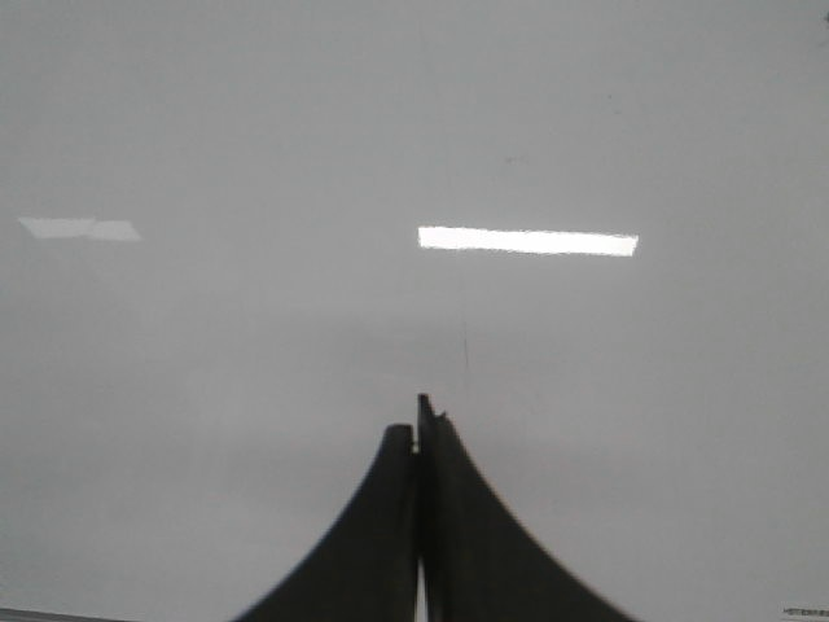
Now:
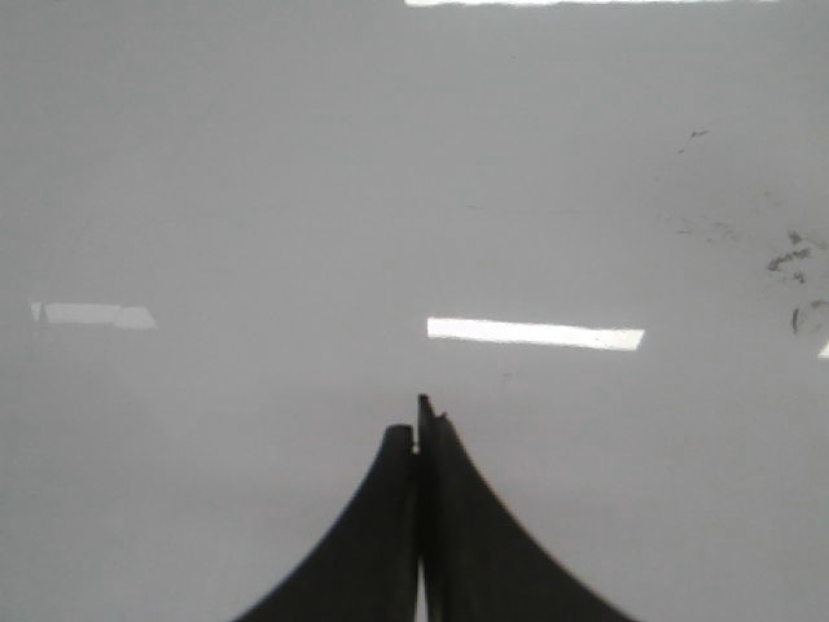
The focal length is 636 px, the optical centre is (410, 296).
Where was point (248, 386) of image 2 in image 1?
[201, 185]
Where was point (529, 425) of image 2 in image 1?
[533, 218]
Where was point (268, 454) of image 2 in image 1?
[230, 262]
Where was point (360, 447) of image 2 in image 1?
[336, 251]
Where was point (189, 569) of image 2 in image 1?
[146, 392]
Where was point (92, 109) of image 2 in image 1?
out of view
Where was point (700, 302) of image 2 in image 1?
[740, 63]
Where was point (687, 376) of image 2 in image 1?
[721, 152]
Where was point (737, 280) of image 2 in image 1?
[786, 35]
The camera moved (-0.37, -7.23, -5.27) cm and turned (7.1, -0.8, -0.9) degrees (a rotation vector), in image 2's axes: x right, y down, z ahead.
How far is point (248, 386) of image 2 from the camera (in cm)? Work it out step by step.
In image 1: (201, 185)
Lens distortion: small
Corrected for the turn = (201, 185) rotated by (-7.1, 0.8, 0.9) degrees = (215, 262)
Disparity in y = 262 − 386 = -124 px
Pixels from centre = 262 − 296 = -34 px
Depth = (focal length × move down − pixels from centre × move ahead) / disparity = (636 × (-7.23) − (-34) × (-5.27)) / (-124) = (-4598.28 − 179.18) / (-124) = -4777.46 / (-124) = 38.5 cm
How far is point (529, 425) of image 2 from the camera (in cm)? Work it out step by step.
In image 1: (533, 218)
Lens distortion: small
Corrected for the turn = (533, 218) rotated by (-7.1, 0.8, 0.9) degrees = (542, 299)
Disparity in y = 299 − 425 = -126 px
Pixels from centre = 299 − 296 = 3 px
Depth = (focal length × move down − pixels from centre × move ahead) / disparity = (636 × (-7.23) − 3 × (-5.27)) / (-126) = (-4598.28 − (-15.81)) / (-126) = -4582.47 / (-126) = 36.4 cm
